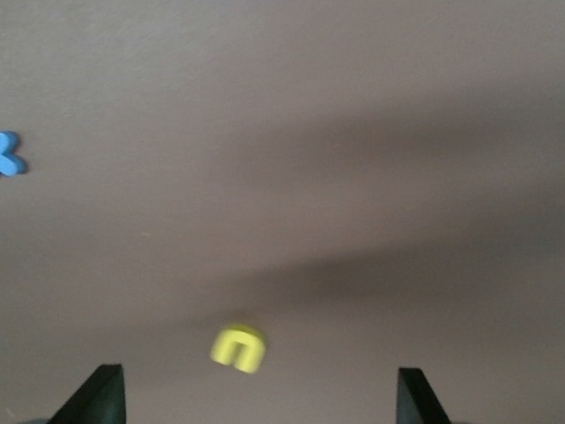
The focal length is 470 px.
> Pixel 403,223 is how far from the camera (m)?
Roughly 0.250 m.
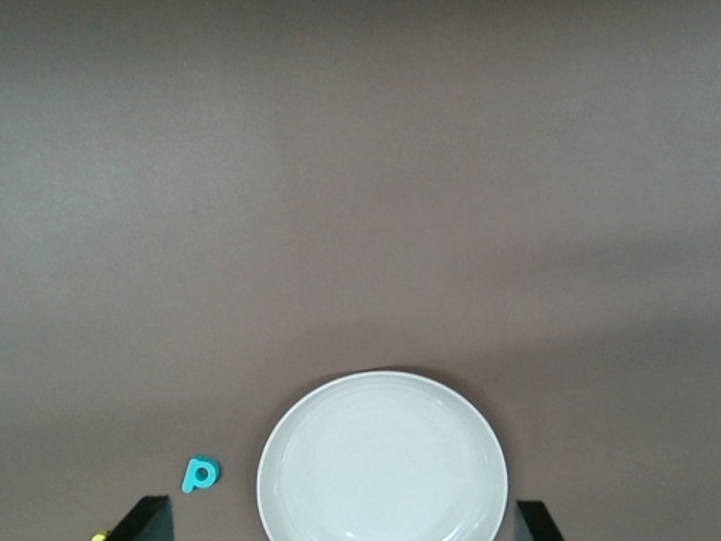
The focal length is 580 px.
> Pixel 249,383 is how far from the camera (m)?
Roughly 0.466 m.
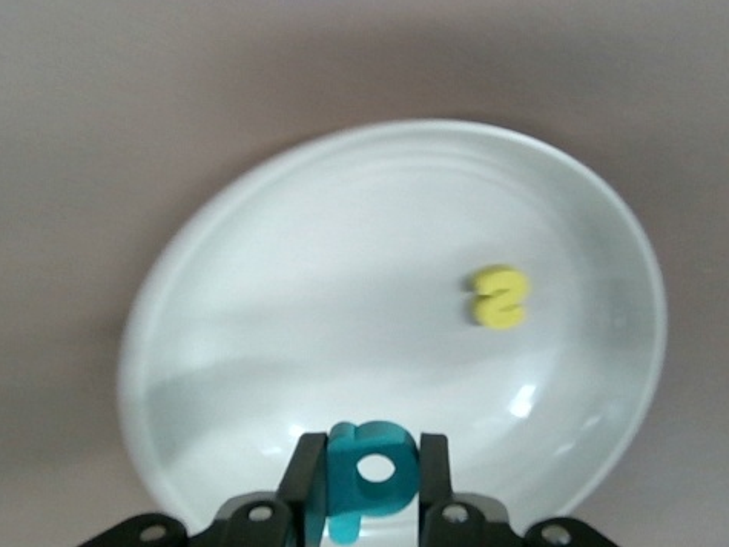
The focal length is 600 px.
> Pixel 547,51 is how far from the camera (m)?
Roughly 0.200 m.
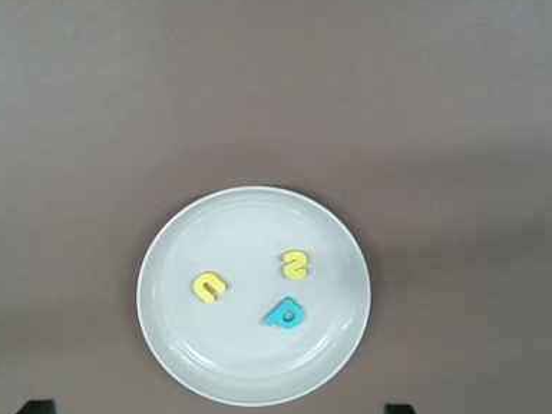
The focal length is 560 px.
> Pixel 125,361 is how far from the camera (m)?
Roughly 0.501 m.
